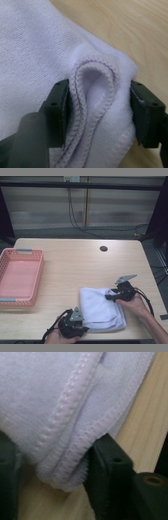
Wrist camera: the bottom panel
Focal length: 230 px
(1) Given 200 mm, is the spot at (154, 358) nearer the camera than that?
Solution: Yes.
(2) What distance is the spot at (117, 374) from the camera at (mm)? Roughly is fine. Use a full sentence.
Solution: The spot at (117, 374) sits 104 mm from the camera.
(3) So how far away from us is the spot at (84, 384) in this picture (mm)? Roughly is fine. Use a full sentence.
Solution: The z-distance from the camera to the spot at (84, 384) is 90 mm.
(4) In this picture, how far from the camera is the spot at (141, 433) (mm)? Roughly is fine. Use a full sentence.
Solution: Relative to the camera, the spot at (141, 433) sits at a depth of 140 mm.
